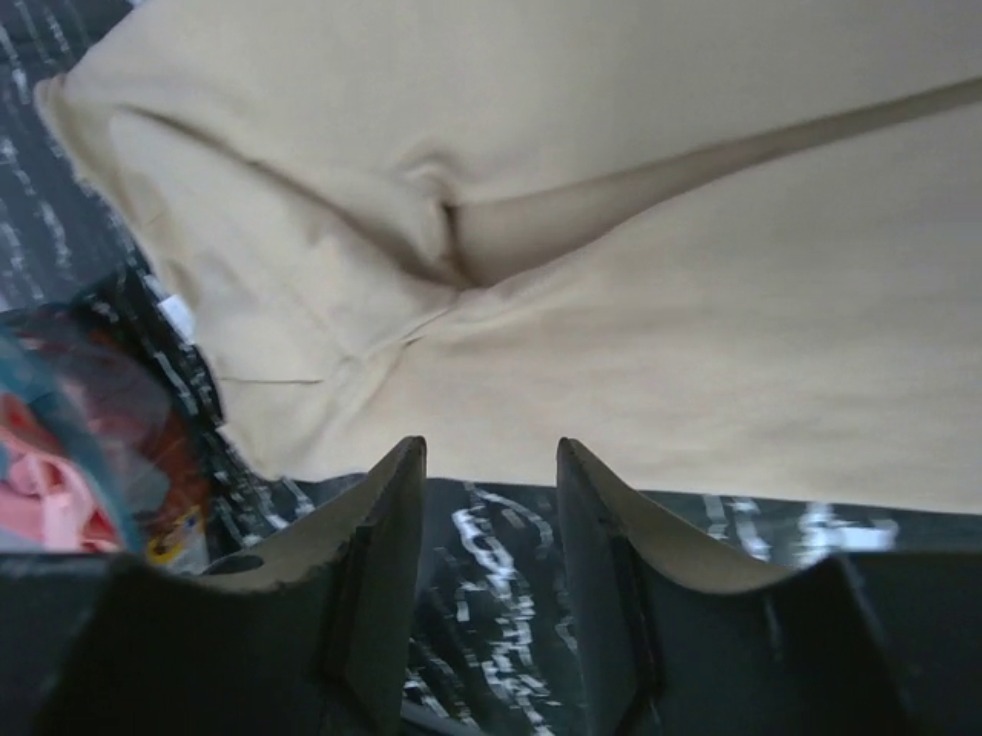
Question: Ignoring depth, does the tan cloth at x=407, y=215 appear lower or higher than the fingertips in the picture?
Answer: Higher

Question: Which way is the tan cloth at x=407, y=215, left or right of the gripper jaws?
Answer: Left

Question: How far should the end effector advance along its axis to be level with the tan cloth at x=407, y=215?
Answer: 101 mm

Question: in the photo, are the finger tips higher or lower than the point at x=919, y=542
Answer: Higher

